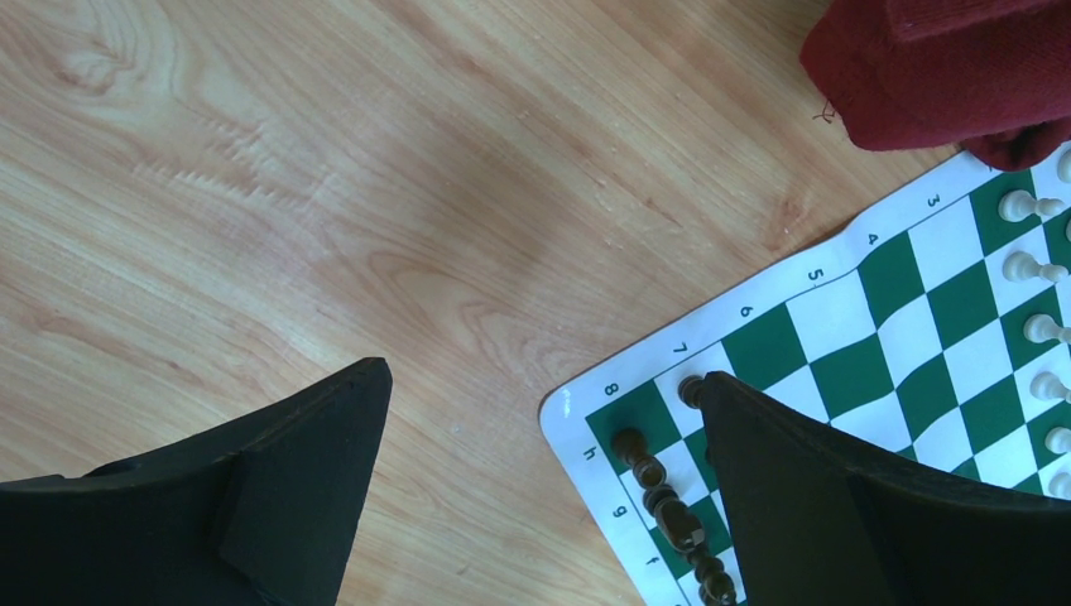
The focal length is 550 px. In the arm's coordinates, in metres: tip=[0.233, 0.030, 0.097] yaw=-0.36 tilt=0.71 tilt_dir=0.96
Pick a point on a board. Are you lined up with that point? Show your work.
Board: at (868, 331)
Going straight down, the gripper lands at: (501, 313)
Gap right in the image: about 0.187 m
Gap up in the image: about -0.013 m
Image right, in the arm's axes = (cos(yaw), sin(yaw)) = (cos(-0.36), sin(-0.36)) = (0.936, -0.352)
Image up, in the arm's axes = (-sin(yaw), cos(yaw)) = (0.352, 0.936)
Move = gap right * image right + gap up * image up = 0.187 * (0.936, -0.352) + (-0.013) * (0.352, 0.936) = (0.170, -0.078) m
Target = tip + move = (0.233, 0.030) + (0.170, -0.078) = (0.403, -0.048) m
Length of the move = sqrt(0.170^2 + (-0.078)^2) = 0.187 m
Lined up (within 0.02 m)? 0.187 >= 0.02, so no
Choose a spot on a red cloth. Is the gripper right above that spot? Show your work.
Red cloth: at (939, 72)
Going straight down, the gripper lands at: (501, 313)
Gap right in the image: about 0.077 m
Gap up in the image: about 0.075 m
Image right, in the arm's axes = (cos(yaw), sin(yaw)) = (cos(-0.36), sin(-0.36)) = (0.936, -0.352)
Image up, in the arm's axes = (-sin(yaw), cos(yaw)) = (0.352, 0.936)
Move = gap right * image right + gap up * image up = 0.077 * (0.936, -0.352) + 0.075 * (0.352, 0.936) = (0.098, 0.043) m
Target = tip + move = (0.233, 0.030) + (0.098, 0.043) = (0.331, 0.073) m
Length of the move = sqrt(0.098^2 + 0.043^2) = 0.107 m
Lined up (within 0.02 m)? 0.107 >= 0.02, so no
